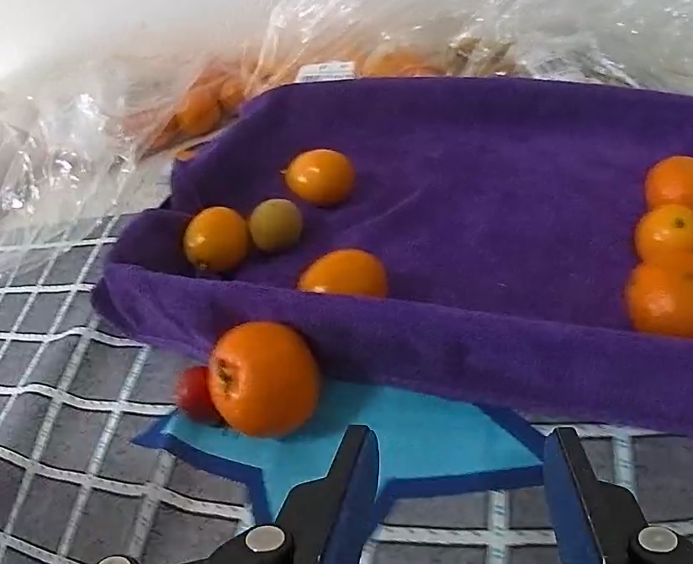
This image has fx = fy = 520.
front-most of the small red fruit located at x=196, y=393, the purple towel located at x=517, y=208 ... the small red fruit
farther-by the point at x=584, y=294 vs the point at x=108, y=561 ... 12.4 cm
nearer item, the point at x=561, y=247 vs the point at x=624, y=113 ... the point at x=561, y=247
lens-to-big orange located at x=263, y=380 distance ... 17.0 cm
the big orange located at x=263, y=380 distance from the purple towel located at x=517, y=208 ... 15.5 cm
